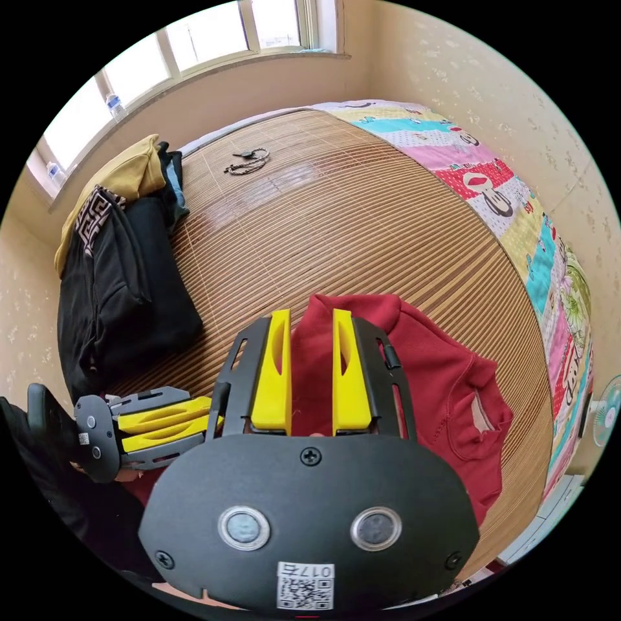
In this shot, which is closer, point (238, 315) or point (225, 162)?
point (238, 315)

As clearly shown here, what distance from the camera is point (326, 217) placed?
26.5 centimetres

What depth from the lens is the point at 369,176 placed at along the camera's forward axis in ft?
0.952

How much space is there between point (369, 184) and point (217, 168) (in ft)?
1.230

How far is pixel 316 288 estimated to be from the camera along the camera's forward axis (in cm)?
23.5

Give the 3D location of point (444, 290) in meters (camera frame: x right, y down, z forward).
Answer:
(0.193, -0.038, 0.222)

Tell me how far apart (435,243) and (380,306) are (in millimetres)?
160

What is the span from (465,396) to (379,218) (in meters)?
0.294

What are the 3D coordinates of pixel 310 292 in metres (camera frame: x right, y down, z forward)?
(-0.001, -0.030, 0.233)

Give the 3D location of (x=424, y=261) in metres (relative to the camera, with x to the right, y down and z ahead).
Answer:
(0.170, -0.082, 0.236)

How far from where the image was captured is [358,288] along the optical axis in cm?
23.1

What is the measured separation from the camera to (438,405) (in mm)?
173

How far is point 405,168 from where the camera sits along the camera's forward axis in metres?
0.299

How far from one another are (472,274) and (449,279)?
0.193 feet

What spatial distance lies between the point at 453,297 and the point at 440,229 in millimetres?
129

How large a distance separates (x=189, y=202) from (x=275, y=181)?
20.3 cm

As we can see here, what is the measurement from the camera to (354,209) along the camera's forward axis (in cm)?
26.8

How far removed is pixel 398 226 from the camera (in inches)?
10.10

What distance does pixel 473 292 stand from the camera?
219 millimetres
